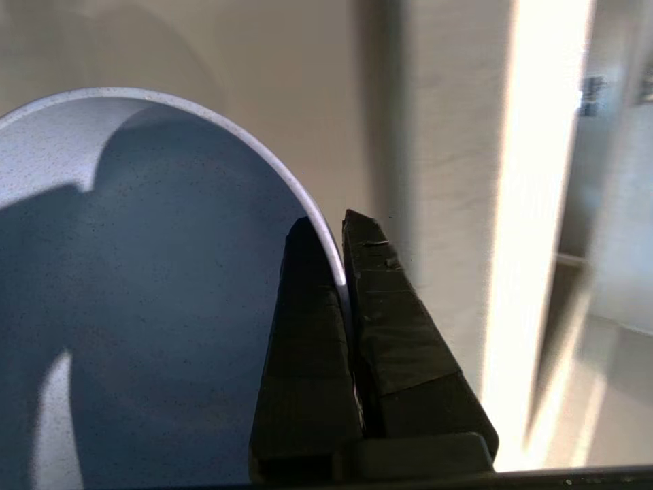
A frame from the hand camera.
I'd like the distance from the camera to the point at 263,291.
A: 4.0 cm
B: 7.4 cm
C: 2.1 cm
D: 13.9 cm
D: 13.9 cm
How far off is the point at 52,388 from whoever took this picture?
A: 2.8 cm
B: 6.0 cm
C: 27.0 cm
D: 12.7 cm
D: 12.7 cm
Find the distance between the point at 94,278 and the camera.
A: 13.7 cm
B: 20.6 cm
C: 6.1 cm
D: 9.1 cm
A: 13.7 cm
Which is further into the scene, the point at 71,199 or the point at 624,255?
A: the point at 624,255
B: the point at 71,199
A: the point at 624,255
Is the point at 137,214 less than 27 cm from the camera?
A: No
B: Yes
B: Yes
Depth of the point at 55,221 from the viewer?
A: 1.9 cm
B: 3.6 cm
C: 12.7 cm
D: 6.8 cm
C: 12.7 cm
